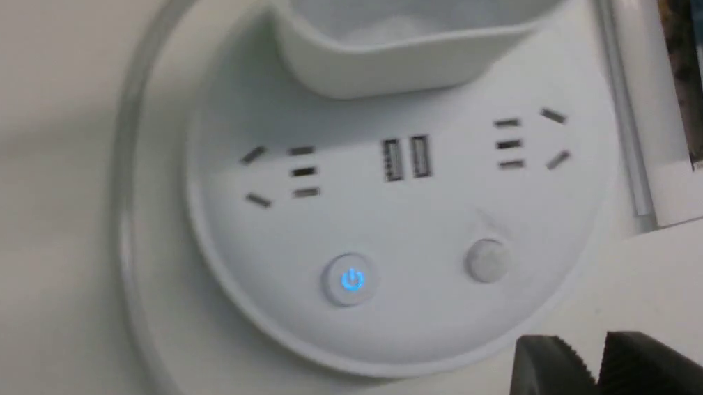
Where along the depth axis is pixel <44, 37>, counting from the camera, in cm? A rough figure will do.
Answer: 21 centimetres
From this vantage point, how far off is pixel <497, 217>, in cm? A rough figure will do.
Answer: 19 centimetres
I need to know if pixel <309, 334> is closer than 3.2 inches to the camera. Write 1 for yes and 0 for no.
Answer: 0
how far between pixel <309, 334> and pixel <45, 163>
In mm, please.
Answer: 108 millimetres
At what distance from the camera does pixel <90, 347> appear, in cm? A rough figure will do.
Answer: 21 centimetres
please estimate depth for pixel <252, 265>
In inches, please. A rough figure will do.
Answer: 7 inches
